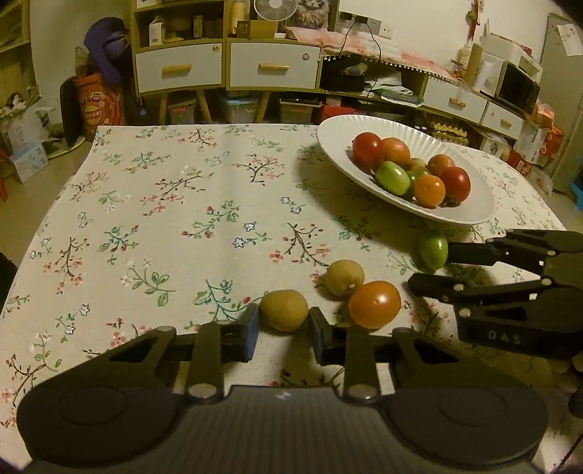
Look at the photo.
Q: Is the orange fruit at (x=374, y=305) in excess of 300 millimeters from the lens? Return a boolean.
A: False
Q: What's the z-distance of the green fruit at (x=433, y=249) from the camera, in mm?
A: Depth: 192 millimeters.
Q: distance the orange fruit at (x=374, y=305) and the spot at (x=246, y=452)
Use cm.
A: I get 12.8 centimeters.
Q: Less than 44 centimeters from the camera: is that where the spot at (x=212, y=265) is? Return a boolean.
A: True
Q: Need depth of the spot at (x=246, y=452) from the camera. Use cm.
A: Its depth is about 4.1 centimeters.
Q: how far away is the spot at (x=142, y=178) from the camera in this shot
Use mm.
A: 251 millimeters, roughly.
